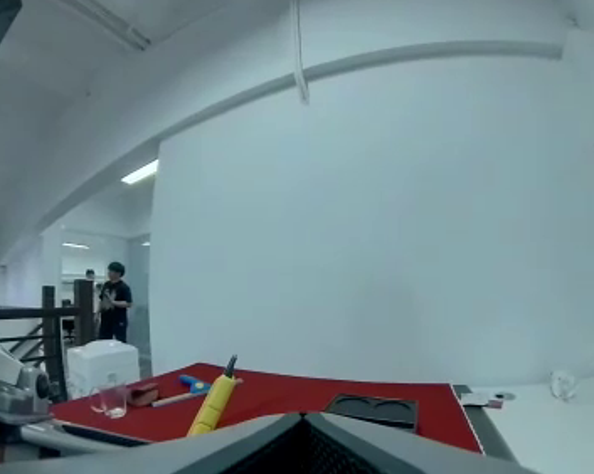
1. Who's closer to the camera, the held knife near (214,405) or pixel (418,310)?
The held knife near (214,405)
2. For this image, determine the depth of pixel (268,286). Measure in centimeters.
About 111.7 cm
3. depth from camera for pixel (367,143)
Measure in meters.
About 1.076 m
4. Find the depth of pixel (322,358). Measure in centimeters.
About 94.1 cm
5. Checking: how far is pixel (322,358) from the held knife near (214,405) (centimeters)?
About 90.4 cm
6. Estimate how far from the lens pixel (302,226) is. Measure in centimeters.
About 111.3 cm
